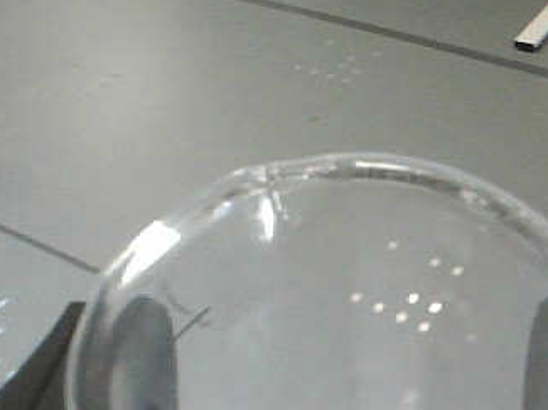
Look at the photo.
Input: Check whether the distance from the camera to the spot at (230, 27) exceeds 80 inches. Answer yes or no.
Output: yes
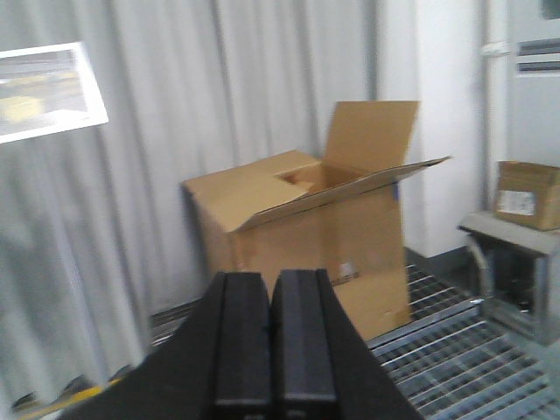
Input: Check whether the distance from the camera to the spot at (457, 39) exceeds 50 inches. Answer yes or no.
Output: yes
